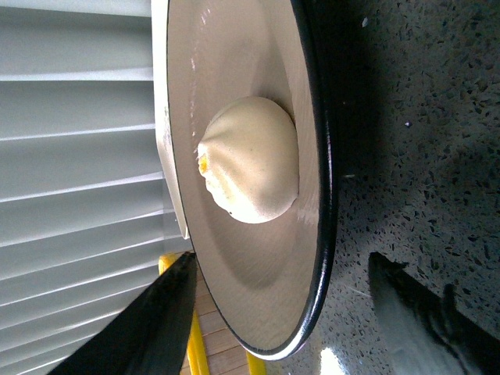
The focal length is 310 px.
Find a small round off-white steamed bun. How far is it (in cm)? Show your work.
Location: (247, 148)
Endpoints: (246, 98), (250, 223)
Apparent size = sqrt((250 - 246)**2 + (223 - 98)**2) = 125 px
Actual size ~ 5.5 cm
Distance = focal length * actual size / apparent size = 310 * 5.5 / 125 = 13.6 cm
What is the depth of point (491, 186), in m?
0.088
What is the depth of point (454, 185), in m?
0.098
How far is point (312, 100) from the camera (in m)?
0.079
